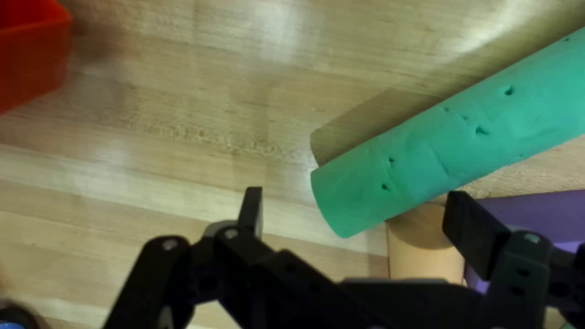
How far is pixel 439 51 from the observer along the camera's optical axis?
15.1 cm

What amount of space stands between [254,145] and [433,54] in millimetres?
97

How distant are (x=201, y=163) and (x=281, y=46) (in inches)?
3.06

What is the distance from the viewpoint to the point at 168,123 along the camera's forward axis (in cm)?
17.7

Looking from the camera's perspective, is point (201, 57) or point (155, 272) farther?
point (201, 57)

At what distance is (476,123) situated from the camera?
0.132 metres

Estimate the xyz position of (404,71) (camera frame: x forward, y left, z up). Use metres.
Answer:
(0.156, -0.052, 0.043)

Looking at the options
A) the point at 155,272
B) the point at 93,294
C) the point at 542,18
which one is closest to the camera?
the point at 155,272

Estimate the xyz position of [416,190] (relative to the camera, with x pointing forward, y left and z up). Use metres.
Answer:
(0.142, -0.052, -0.011)

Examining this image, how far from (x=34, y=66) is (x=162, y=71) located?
0.175ft

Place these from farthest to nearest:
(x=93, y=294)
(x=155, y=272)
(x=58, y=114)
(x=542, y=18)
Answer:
(x=93, y=294)
(x=58, y=114)
(x=542, y=18)
(x=155, y=272)

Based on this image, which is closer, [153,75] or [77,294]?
[153,75]

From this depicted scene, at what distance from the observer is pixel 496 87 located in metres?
0.133

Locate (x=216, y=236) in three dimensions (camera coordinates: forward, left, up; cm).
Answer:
(11.1, 2.5, -2.4)

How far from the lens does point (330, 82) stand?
16.1cm

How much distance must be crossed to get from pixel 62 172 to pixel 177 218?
0.070 m

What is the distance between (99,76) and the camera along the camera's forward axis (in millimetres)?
168

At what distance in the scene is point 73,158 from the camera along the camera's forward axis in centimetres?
19.2

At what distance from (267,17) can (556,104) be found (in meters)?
0.119

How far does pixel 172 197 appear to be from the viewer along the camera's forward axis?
0.655 ft

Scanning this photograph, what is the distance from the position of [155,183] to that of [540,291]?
0.182m

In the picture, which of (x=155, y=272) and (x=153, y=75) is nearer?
(x=155, y=272)

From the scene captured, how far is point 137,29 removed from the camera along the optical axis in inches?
6.11
